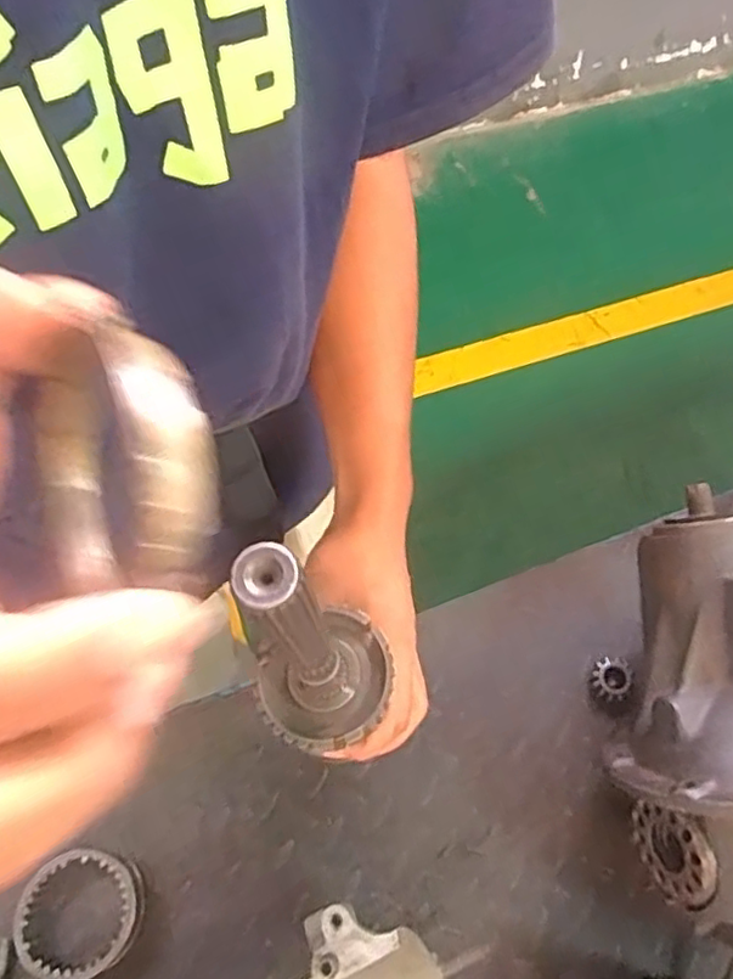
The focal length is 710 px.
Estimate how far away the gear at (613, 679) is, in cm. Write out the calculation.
Edges: (609, 656), (609, 703)
Physical size ≈ 3.9 cm
Size in the image = 703 − 656 = 47 px
Distance from the camera = focal length × physical size ÷ size in the image = 710 × 3.9 ÷ 47 = 58.9 cm
